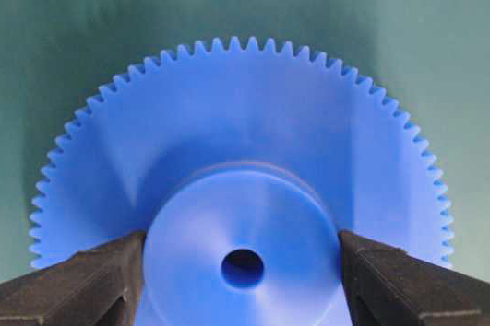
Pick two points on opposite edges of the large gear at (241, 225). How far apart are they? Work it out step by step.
True size ≈ 12.0 cm
Endpoints: (31, 230), (448, 222)
Apparent size = √((448 - 31)² + (230 - 222)²) = 417 px
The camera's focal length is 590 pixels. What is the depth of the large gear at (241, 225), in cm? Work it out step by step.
Depth = focal length · true size / apparent size = 590 · 12.0 / 417 = 17.0 cm
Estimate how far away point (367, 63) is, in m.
0.173
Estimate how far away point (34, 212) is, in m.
0.167
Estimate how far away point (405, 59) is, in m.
0.174
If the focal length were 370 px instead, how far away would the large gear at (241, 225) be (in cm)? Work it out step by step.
Depth = focal length · true size / apparent size = 370 · 12.0 / 417 = 10.6 cm
